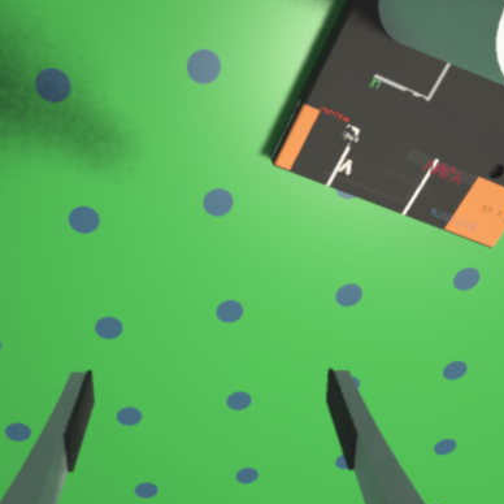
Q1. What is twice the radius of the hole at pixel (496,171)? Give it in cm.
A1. Around 0.6 centimeters.

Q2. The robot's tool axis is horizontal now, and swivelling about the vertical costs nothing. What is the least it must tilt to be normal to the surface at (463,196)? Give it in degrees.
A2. Around 90 deg.

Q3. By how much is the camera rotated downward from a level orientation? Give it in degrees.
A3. Around 59 deg.

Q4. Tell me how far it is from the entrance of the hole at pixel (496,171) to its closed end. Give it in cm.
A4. Around 0.3 centimeters.

